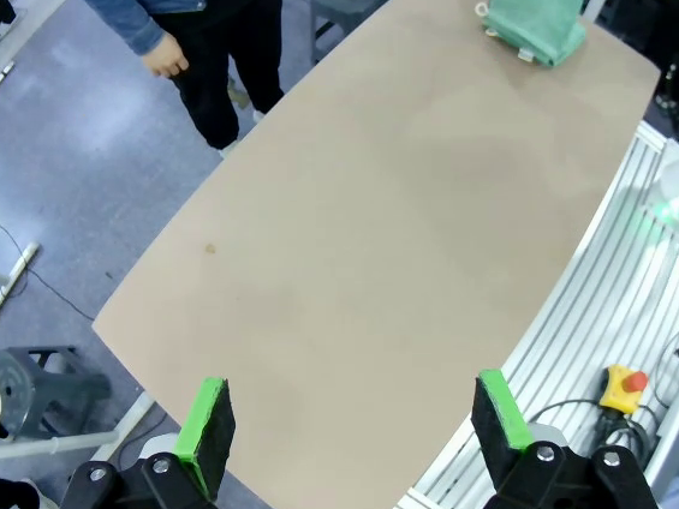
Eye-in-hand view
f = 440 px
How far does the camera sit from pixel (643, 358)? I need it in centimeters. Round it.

approximately 72 cm

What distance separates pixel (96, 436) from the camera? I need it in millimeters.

approximately 1340 mm

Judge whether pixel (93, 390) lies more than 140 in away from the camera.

no

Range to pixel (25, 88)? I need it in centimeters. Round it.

approximately 216 cm

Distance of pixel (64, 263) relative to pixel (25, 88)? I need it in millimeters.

approximately 1408 mm

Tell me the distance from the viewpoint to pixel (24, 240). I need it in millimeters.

approximately 1814 mm

